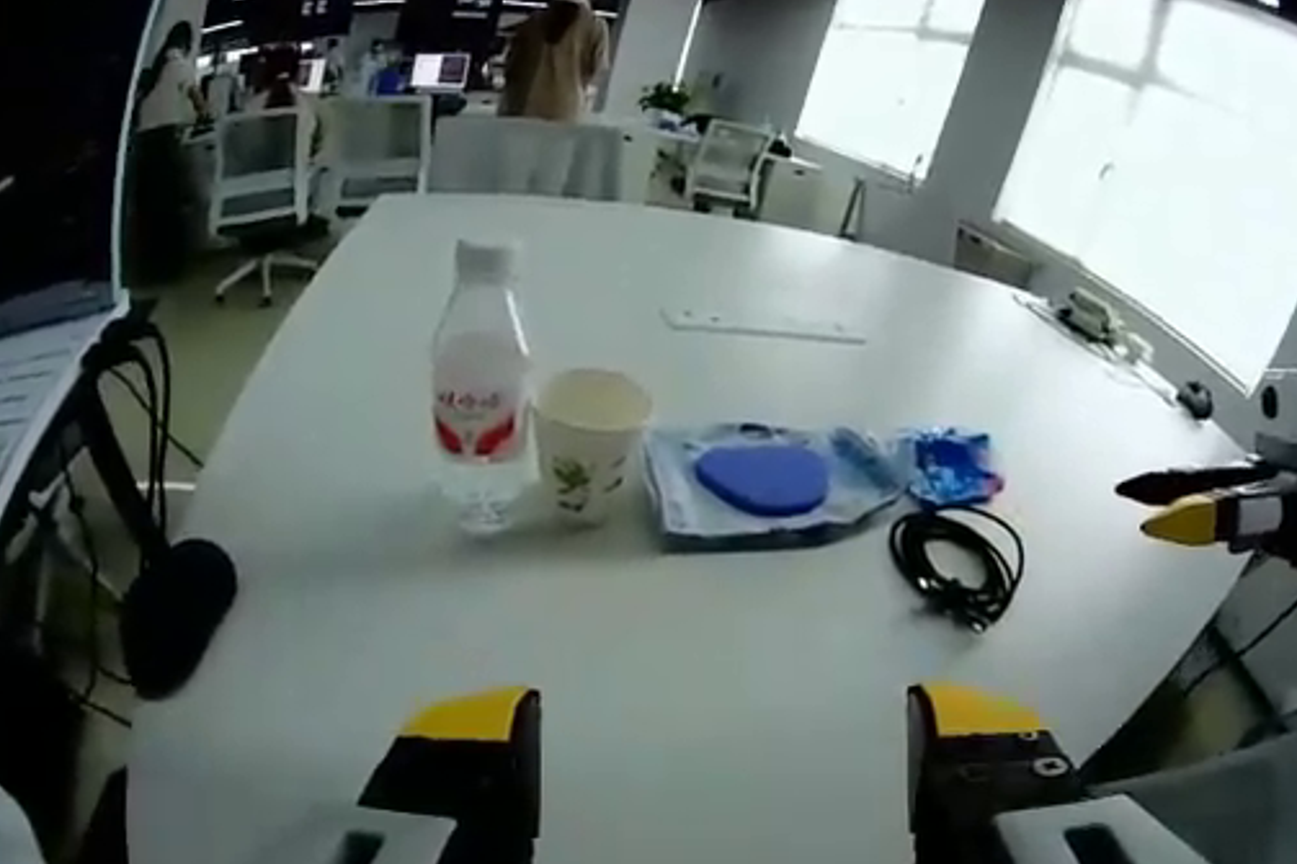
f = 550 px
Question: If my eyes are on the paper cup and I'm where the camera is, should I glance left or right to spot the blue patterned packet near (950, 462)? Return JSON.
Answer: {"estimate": "right"}

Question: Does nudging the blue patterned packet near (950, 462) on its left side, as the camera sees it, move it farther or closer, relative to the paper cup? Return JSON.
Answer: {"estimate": "farther"}

